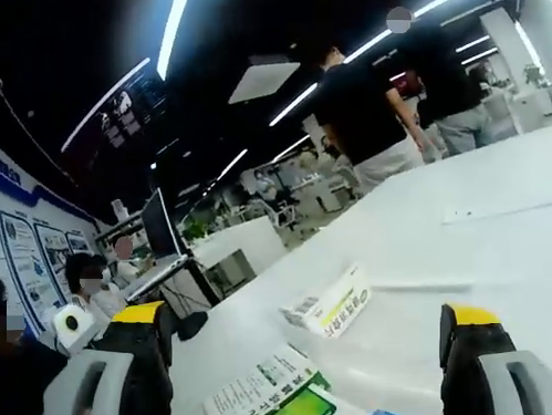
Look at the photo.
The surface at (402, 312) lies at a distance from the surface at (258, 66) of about 126 in.
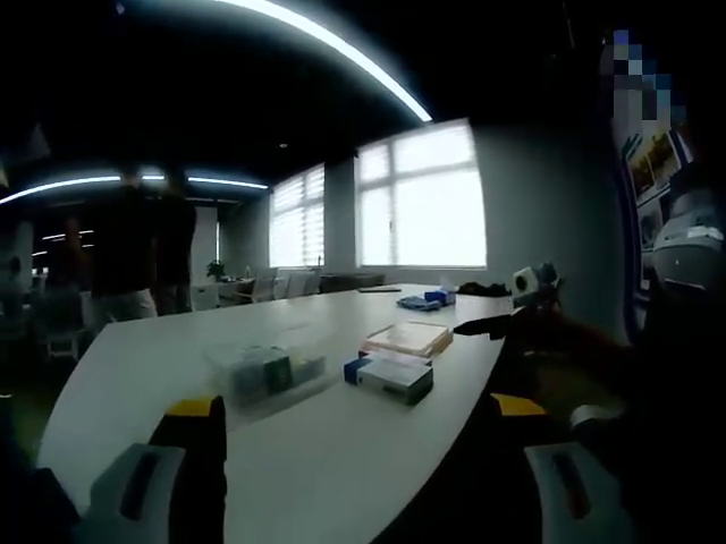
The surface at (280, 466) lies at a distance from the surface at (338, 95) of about 129 in.
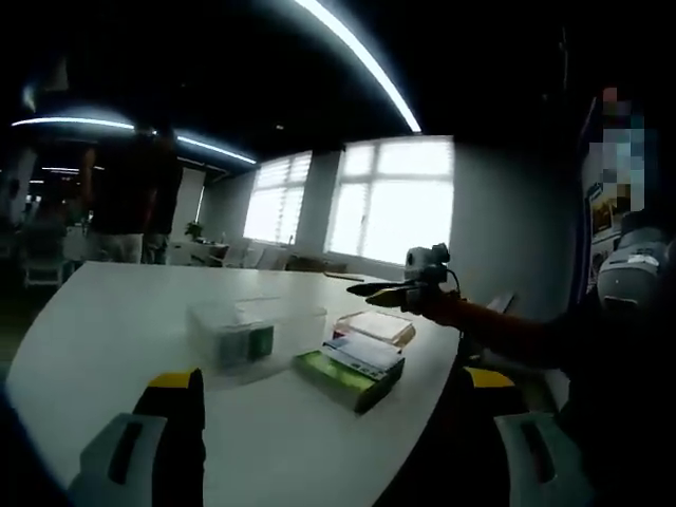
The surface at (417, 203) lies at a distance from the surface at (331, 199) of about 54 in.
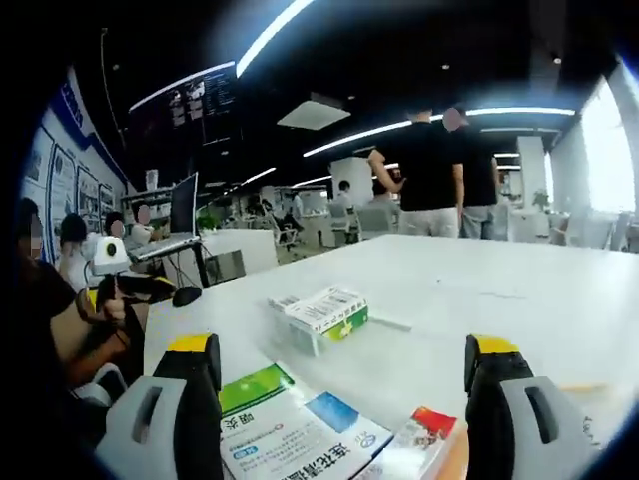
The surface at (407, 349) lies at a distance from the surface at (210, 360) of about 10 in.
